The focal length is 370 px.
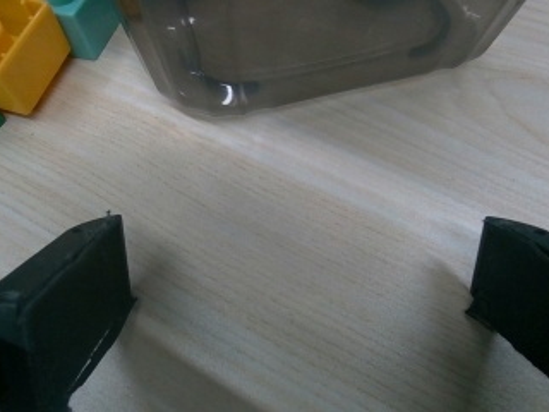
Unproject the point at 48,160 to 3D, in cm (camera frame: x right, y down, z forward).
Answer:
(-7.1, -1.4, 11.5)

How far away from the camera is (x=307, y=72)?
123 millimetres

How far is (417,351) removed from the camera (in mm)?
92

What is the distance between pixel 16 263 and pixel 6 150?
1.60 inches

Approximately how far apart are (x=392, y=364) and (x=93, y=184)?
97 millimetres

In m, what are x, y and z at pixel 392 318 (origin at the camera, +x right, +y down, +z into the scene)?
(0.030, 0.029, 0.095)

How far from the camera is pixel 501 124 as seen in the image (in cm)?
12.5

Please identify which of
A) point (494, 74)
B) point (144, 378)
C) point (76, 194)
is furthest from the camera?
point (494, 74)

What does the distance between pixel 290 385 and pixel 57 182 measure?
0.088 metres

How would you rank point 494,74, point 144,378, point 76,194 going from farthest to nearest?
1. point 494,74
2. point 76,194
3. point 144,378

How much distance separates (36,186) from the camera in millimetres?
111

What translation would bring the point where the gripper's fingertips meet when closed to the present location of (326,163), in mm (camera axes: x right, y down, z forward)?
(10, -20, 4)

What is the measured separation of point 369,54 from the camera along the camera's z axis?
125 millimetres

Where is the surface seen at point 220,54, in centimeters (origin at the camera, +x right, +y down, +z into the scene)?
(-1.5, -4.3, 10.4)

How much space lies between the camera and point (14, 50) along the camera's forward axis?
0.107 meters

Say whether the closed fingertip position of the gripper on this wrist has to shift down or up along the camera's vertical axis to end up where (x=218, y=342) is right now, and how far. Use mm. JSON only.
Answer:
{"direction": "down", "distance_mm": 27}

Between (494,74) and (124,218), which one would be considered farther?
(494,74)

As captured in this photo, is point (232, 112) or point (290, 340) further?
point (232, 112)

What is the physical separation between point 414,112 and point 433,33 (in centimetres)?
2.8

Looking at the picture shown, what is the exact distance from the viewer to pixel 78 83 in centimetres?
13.0

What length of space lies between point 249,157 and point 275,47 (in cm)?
3.3

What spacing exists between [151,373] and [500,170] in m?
0.115

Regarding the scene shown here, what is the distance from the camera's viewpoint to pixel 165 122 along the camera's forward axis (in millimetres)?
123

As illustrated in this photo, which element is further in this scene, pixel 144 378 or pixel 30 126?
pixel 30 126

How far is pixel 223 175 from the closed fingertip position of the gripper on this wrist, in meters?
0.027

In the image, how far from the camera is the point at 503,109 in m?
0.128

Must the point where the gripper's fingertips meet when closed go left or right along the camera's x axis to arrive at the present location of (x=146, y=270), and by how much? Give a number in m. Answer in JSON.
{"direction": "left", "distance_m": 0.040}
